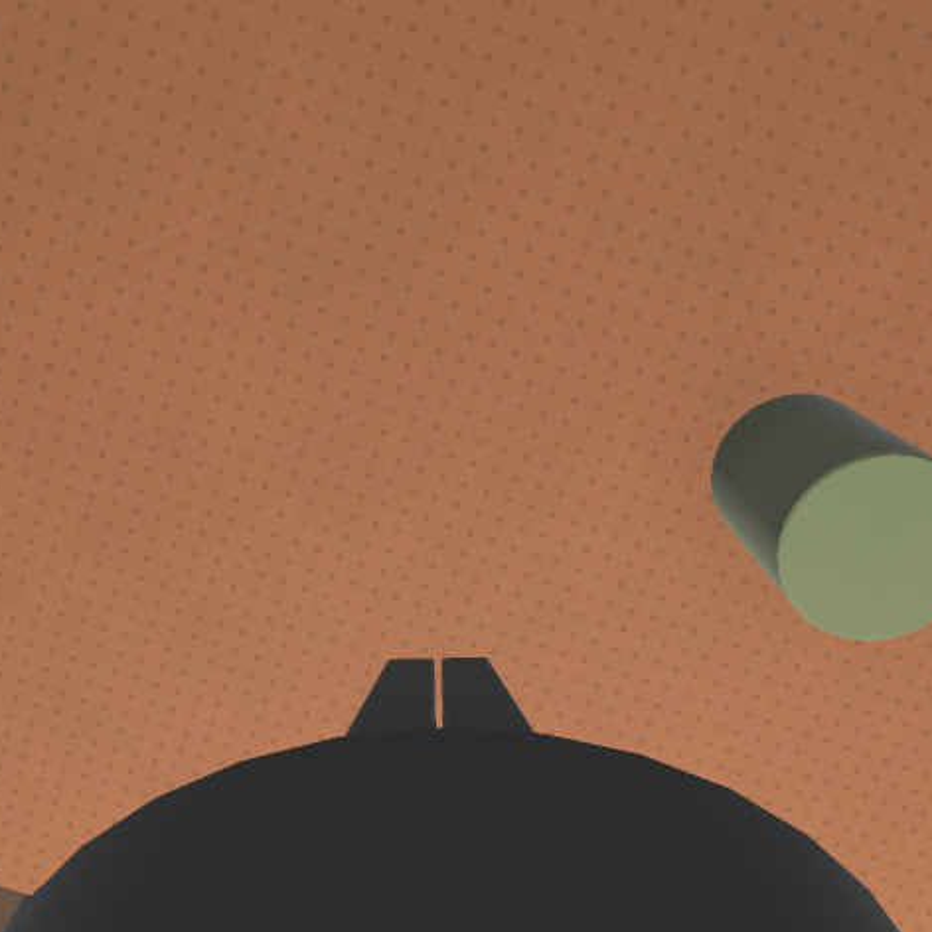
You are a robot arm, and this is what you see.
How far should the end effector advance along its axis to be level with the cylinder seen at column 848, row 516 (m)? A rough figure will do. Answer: In the gripper's forward direction, the gap from the tips to the cylinder seen at column 848, row 516 measures 0.13 meters.
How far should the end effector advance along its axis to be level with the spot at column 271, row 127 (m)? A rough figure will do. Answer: In the gripper's forward direction, the gap from the tips to the spot at column 271, row 127 measures 0.20 meters.
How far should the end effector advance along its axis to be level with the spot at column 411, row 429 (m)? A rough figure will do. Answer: In the gripper's forward direction, the gap from the tips to the spot at column 411, row 429 measures 0.20 meters.
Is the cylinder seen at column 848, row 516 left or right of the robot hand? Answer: Measured against the claw, the cylinder seen at column 848, row 516 lies right.
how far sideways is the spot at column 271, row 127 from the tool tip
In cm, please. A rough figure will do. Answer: Lining my fingers up with the spot at column 271, row 127 takes a sideways move of 5 centimeters left.
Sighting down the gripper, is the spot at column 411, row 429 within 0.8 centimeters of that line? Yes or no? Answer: no
